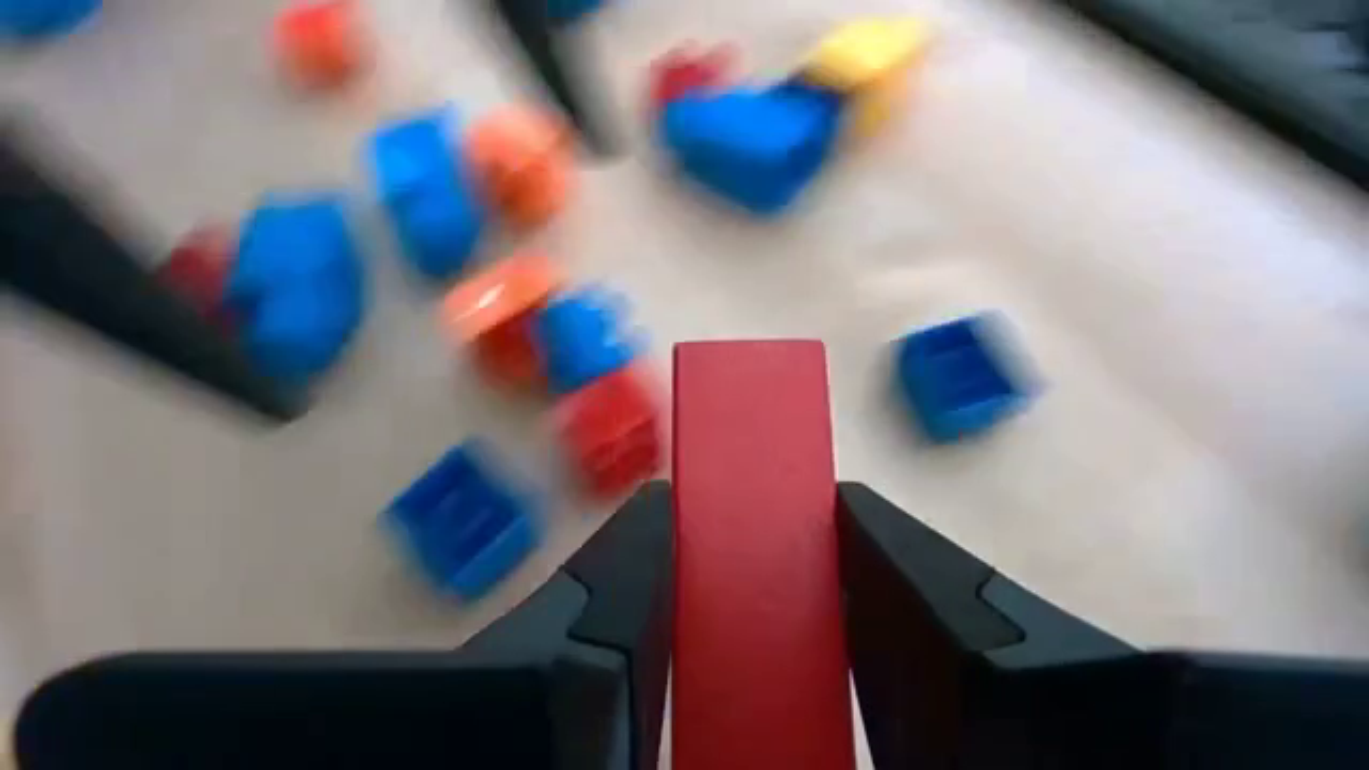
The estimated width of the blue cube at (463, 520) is 3.1 centimeters.
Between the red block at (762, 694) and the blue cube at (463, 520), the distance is 12.9 centimeters.
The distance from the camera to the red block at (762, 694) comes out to 8.8 centimeters.
